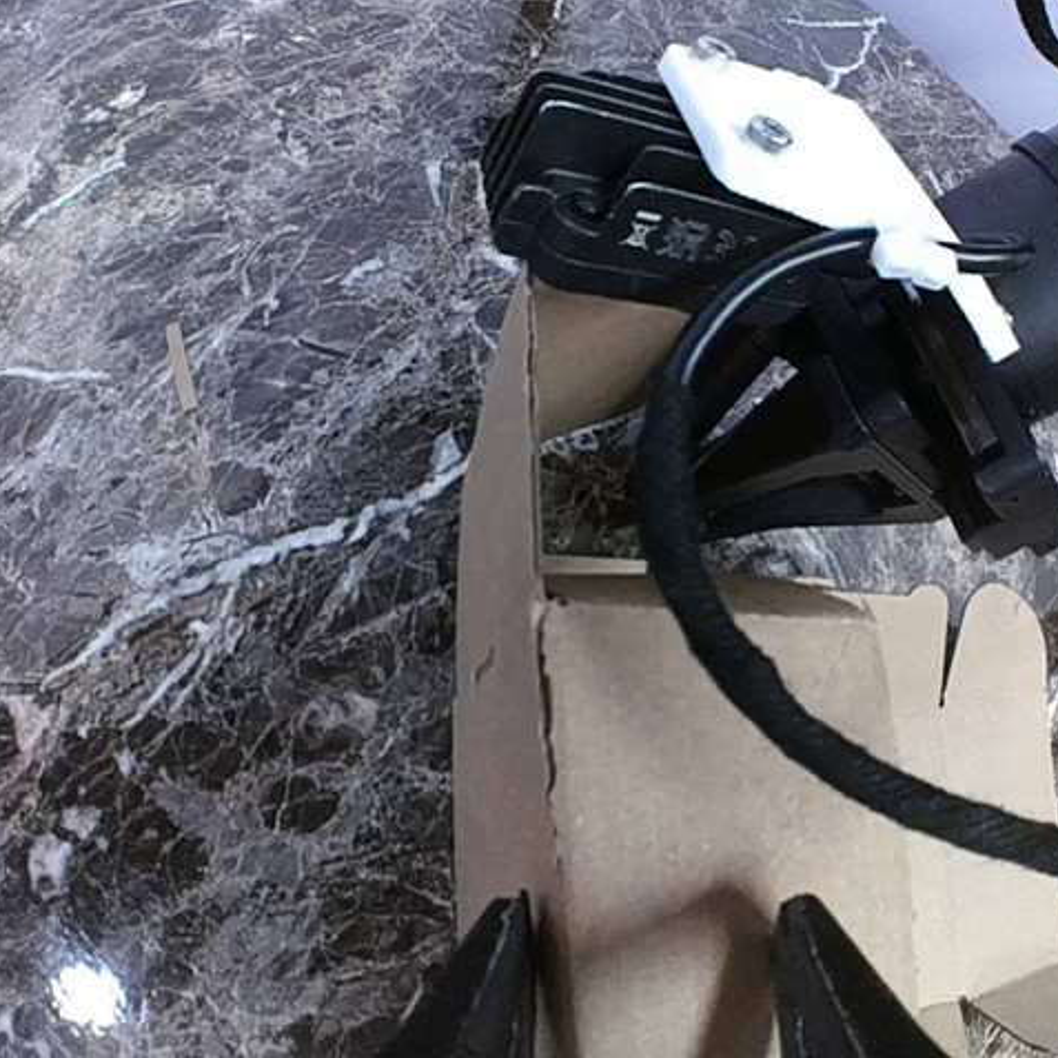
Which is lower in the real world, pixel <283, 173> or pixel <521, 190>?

Pixel <283, 173>.

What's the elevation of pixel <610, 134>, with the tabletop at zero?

0.133 metres.

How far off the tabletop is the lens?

0.196 metres.

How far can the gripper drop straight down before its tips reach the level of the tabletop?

0.099 metres.

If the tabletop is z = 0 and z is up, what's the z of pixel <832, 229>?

0.133 metres.

